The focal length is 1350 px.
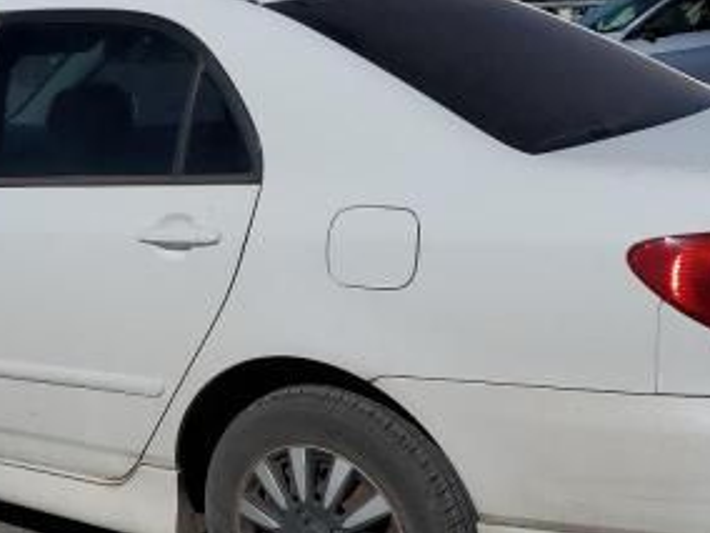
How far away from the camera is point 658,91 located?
3.80m

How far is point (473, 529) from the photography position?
2.97 m

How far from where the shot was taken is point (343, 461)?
306cm

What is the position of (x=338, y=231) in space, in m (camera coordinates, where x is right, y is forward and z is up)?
(-0.04, 2.98, 0.08)

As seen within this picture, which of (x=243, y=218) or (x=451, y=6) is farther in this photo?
(x=451, y=6)

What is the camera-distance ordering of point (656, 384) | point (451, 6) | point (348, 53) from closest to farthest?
point (656, 384)
point (348, 53)
point (451, 6)

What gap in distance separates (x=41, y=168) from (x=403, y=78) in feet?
3.38

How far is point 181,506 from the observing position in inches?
134

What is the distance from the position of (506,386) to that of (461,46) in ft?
3.39

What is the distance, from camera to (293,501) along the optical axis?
10.4ft

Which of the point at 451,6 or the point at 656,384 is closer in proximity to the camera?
the point at 656,384

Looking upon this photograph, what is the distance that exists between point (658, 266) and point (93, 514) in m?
1.65

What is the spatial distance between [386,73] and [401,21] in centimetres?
41

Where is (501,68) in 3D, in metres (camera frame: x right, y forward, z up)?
(0.36, 3.44, 0.49)

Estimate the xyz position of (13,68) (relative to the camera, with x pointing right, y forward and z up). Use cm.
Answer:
(-95, 370, 55)

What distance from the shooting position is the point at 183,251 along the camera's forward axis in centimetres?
318

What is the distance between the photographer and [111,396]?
336 cm

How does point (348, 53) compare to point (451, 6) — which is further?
point (451, 6)

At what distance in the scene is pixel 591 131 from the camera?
10.7ft

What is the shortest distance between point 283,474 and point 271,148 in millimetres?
762

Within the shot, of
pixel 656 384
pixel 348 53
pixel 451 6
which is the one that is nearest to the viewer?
pixel 656 384

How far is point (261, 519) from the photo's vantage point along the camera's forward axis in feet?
10.6

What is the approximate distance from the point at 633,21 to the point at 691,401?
9.85 meters
